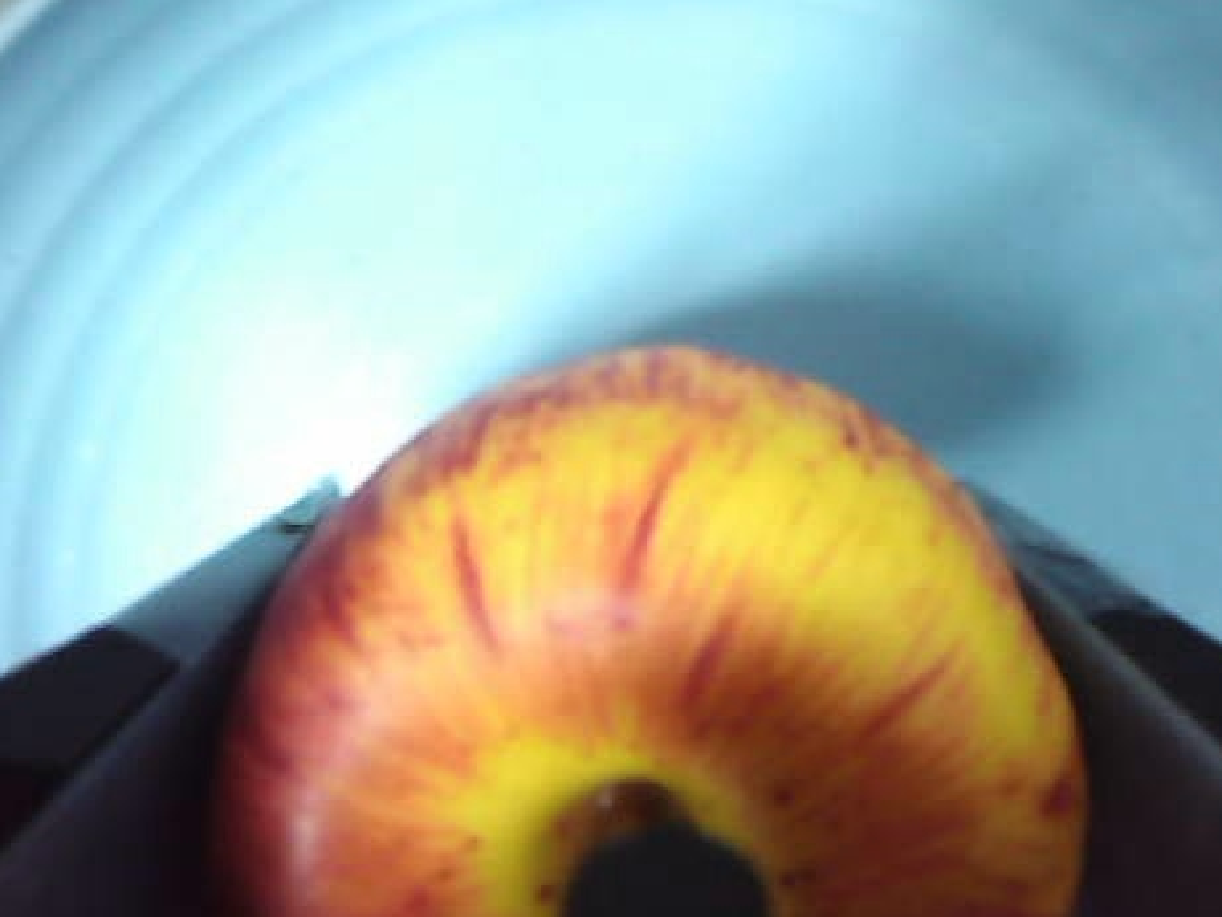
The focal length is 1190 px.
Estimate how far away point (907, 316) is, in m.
0.142
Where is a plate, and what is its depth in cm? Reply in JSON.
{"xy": [817, 67], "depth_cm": 14.2}
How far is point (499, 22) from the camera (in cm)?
14.2
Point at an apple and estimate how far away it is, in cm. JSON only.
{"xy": [658, 584], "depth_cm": 7.7}
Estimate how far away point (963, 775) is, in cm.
7.9
